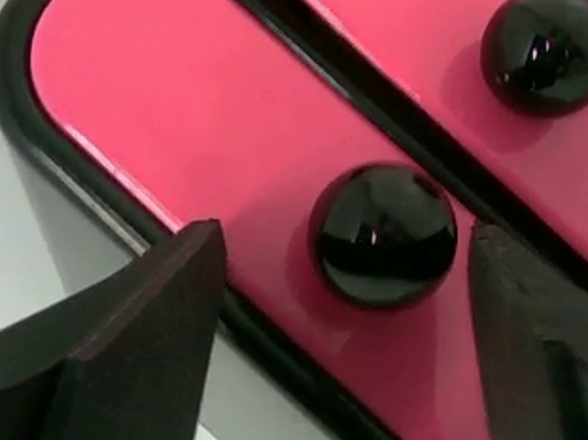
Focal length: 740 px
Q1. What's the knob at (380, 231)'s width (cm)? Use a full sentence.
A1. The knob at (380, 231) measures 2.7 cm across.

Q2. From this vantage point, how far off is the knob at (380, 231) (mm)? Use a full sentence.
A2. The knob at (380, 231) appears at a camera distance of 133 mm.

